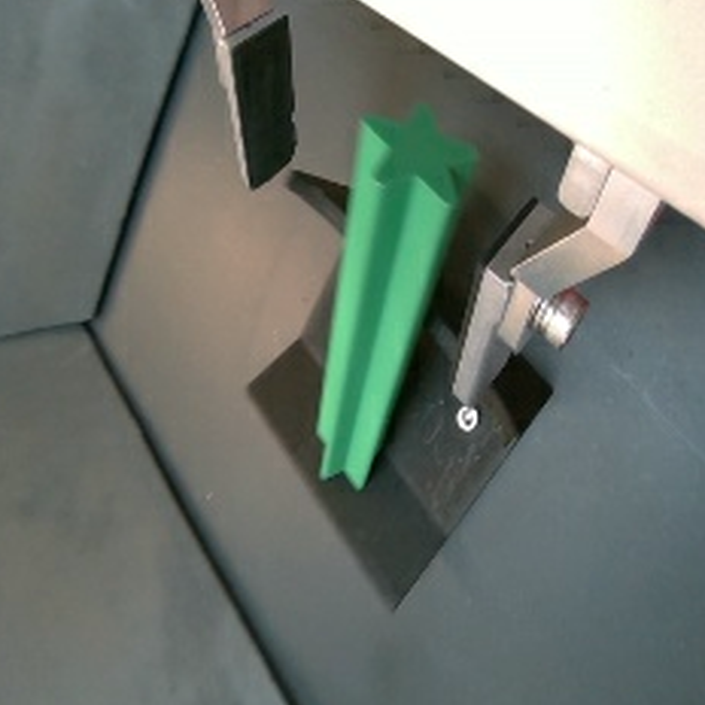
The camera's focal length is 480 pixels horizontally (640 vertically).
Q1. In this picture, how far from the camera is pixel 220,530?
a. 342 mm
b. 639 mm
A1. a

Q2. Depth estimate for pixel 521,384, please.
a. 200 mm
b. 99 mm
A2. a

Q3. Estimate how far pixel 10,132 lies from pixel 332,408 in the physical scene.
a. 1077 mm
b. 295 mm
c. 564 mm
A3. b

